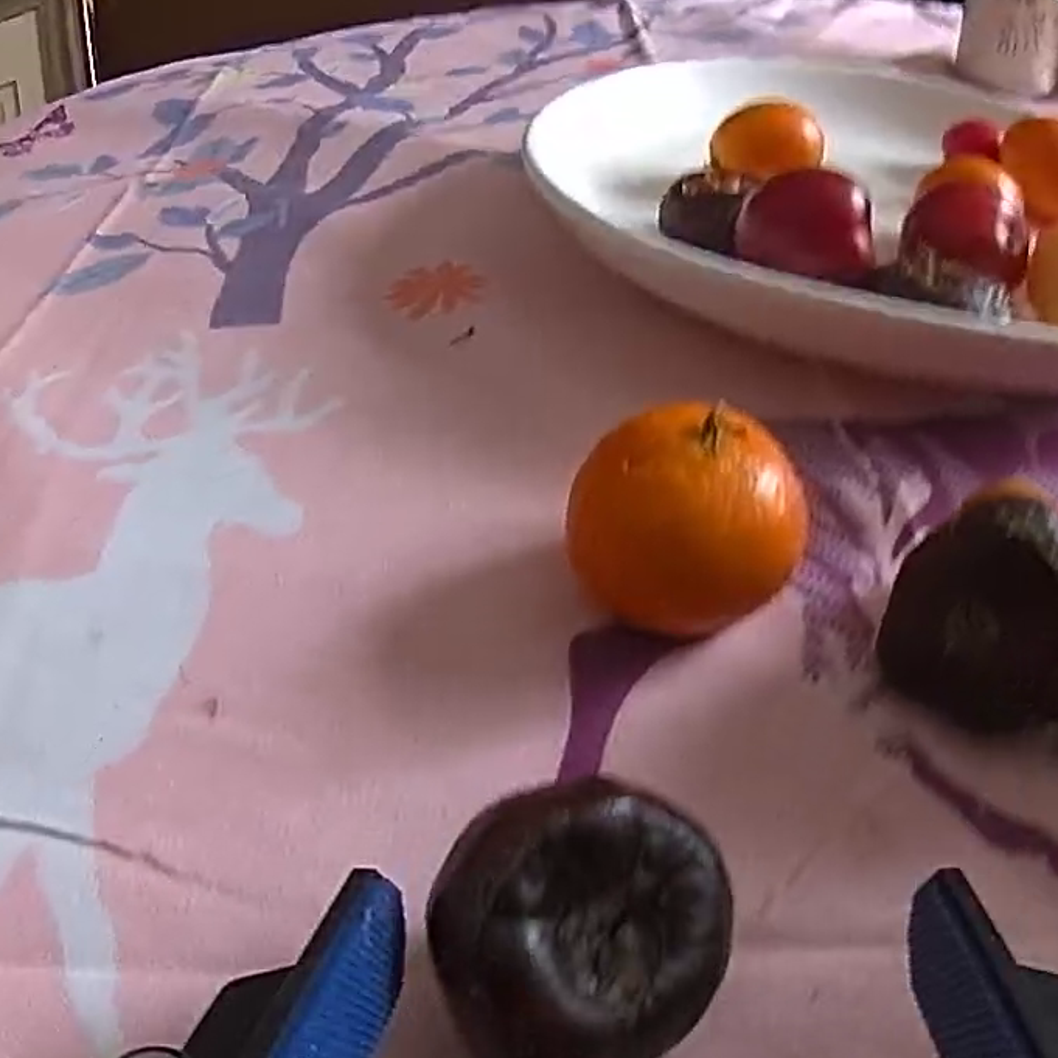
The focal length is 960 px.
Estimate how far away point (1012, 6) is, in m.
0.441
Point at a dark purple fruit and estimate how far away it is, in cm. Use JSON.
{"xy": [580, 934], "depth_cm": 11.3}
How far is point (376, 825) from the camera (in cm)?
15.7
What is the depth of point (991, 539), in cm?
15.7
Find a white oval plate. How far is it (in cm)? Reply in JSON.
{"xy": [608, 149], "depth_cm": 31.0}
